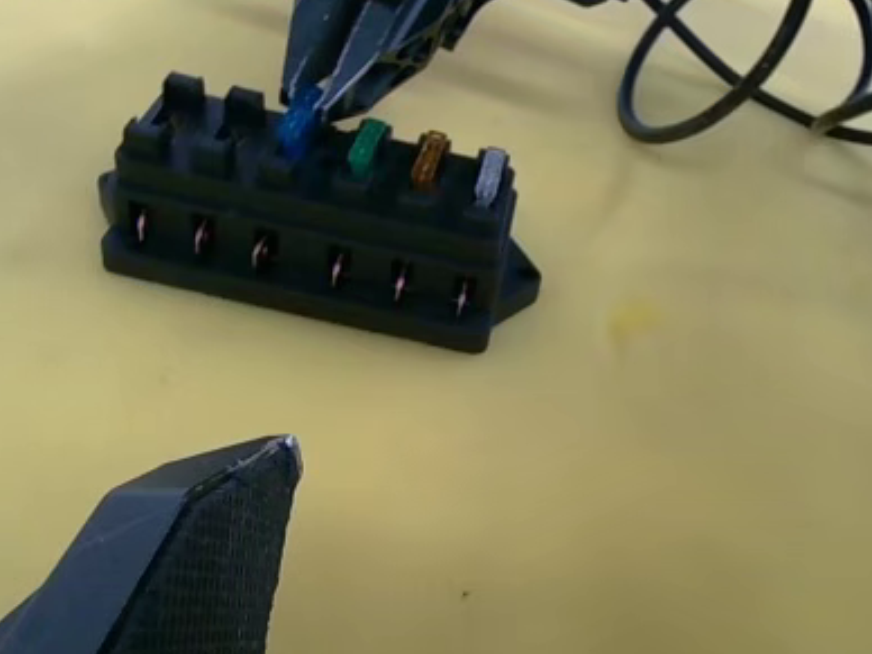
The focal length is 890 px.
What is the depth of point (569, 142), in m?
0.30
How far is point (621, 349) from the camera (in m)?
0.23
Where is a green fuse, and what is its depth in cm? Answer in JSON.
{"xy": [374, 129], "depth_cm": 21.5}
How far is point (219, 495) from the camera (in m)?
0.08
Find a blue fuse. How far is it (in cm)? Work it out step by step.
Pixel: (300, 122)
Endpoints: (284, 153), (317, 89)
Apparent span = sqrt((317 - 284)^2 + (153 - 89)^2) = 72 px
True span: about 1.8 cm
Distance = focal length * true span / apparent span = 890 * 1.8 / 72 = 22.2 cm
